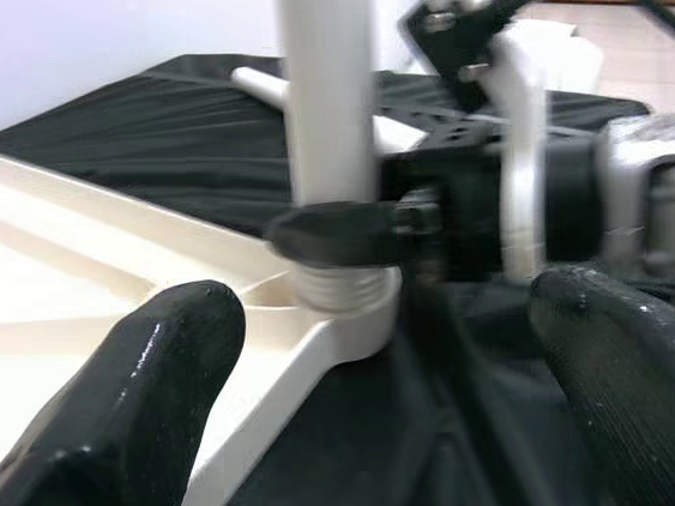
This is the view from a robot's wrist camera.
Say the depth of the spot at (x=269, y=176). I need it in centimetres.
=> 37 centimetres.
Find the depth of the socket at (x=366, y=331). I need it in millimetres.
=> 217 millimetres.
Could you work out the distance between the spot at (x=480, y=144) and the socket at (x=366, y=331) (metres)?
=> 0.09 metres.
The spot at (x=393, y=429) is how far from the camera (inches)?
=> 7 inches.
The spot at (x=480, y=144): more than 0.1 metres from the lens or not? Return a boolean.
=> True
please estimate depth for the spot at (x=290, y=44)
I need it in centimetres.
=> 18 centimetres.
